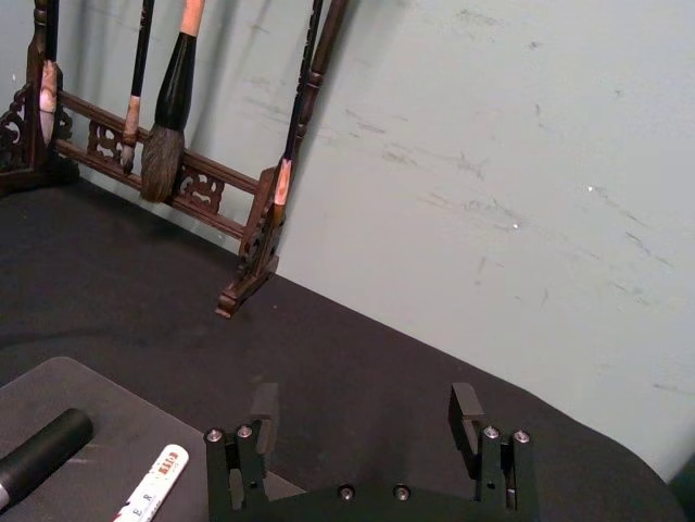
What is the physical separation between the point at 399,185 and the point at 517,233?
0.110 metres

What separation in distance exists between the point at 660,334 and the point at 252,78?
16.58 inches

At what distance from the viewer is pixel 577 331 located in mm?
381

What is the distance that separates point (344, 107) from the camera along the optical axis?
37.2 cm

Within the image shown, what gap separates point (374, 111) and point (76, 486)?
0.327 meters

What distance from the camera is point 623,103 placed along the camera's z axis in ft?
1.022

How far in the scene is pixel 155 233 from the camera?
43.6 centimetres

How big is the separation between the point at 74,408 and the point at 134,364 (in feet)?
0.154

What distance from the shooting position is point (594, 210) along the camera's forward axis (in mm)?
342

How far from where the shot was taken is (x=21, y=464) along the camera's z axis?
0.199 m

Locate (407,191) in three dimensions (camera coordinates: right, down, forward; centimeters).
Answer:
(5.6, -6.2, 38.1)

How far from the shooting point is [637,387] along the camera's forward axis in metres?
0.382

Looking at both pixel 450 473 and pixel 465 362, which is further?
pixel 465 362

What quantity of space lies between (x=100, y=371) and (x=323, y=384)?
0.509 feet

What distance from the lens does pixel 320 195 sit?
40.7cm

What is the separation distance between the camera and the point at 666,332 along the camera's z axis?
0.358m

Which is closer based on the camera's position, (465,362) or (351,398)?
(351,398)

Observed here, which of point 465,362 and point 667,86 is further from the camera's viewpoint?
point 465,362

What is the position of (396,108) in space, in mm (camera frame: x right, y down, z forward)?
(43, -129, 359)

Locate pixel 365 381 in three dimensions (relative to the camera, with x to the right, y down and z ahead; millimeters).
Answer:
(17, 99, 352)

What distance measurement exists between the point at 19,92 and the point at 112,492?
0.353 metres
